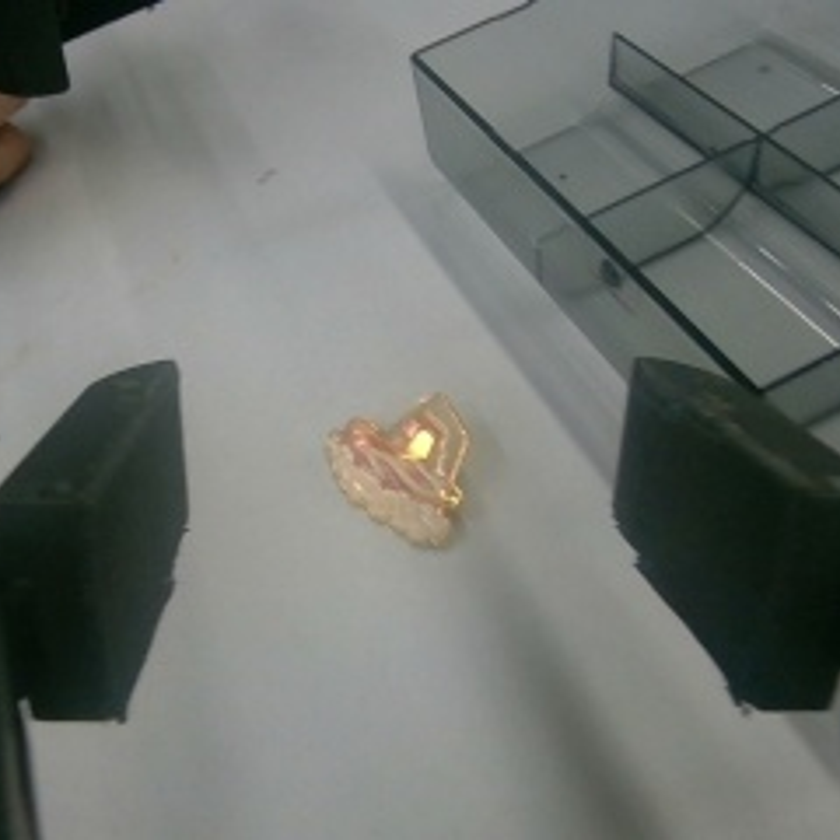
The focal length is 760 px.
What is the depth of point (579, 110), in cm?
22.8
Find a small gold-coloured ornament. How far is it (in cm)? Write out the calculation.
Location: (393, 463)
Opposite edges: (346, 497), (464, 461)
Apparent size = sqrt((464 - 346)**2 + (497 - 461)**2) = 123 px
True size ~ 2.9 cm
Depth = focal length * true size / apparent size = 760 * 2.9 / 123 = 17.9 cm
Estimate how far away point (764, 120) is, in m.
0.216
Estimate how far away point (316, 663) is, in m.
0.158
